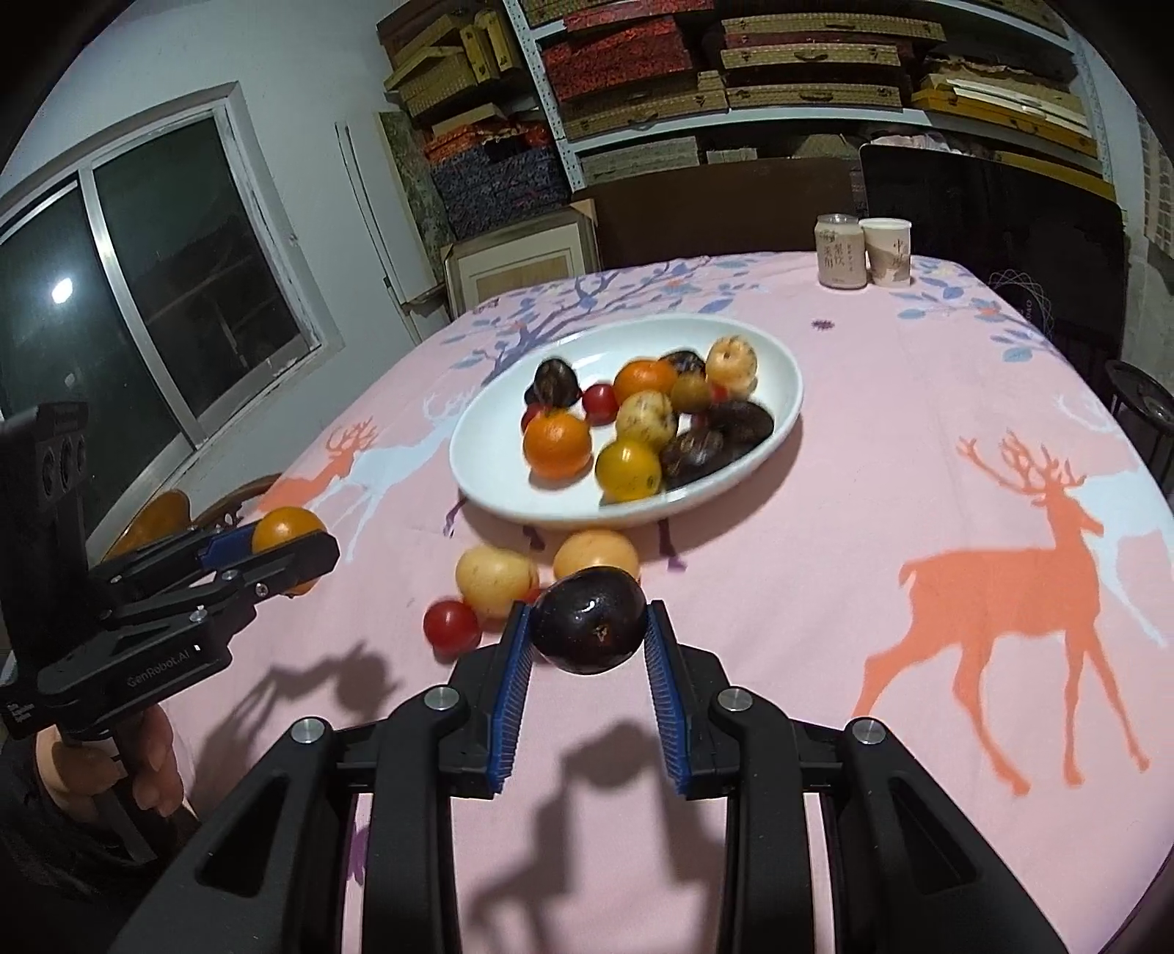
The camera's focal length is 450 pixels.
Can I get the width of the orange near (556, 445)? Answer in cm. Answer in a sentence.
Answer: The orange near (556, 445) measures 4.4cm across.
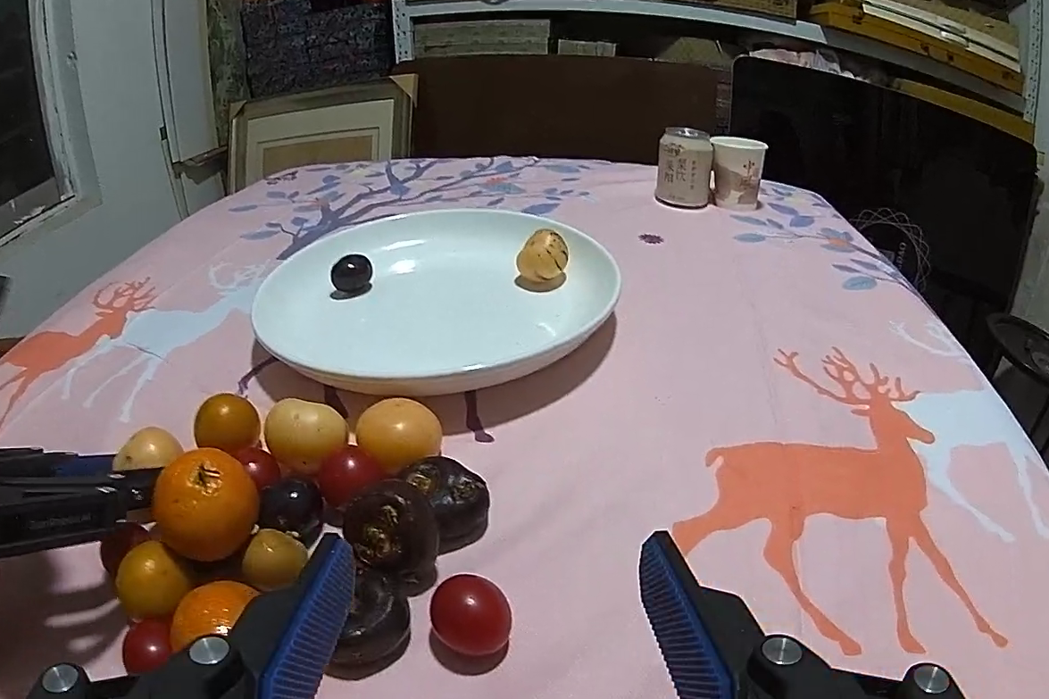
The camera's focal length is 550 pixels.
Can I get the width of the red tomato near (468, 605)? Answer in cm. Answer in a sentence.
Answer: The red tomato near (468, 605) measures 2.8cm across.
